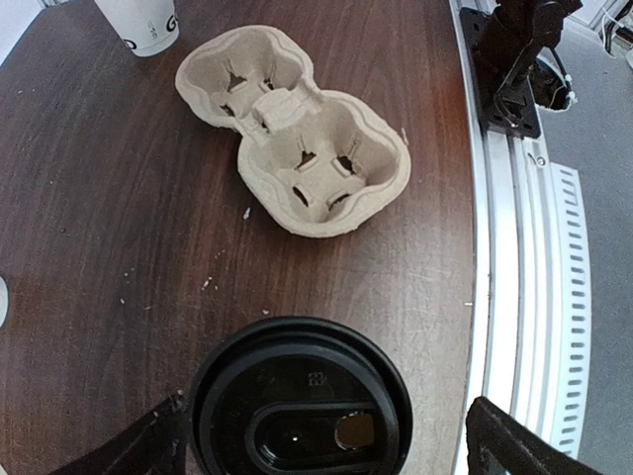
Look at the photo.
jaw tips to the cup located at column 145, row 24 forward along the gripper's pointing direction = 26.4 centimetres
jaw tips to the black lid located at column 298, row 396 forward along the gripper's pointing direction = 0.9 centimetres
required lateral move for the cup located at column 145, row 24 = left
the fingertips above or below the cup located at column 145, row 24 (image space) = below
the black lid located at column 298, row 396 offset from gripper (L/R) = left: 1.0 centimetres
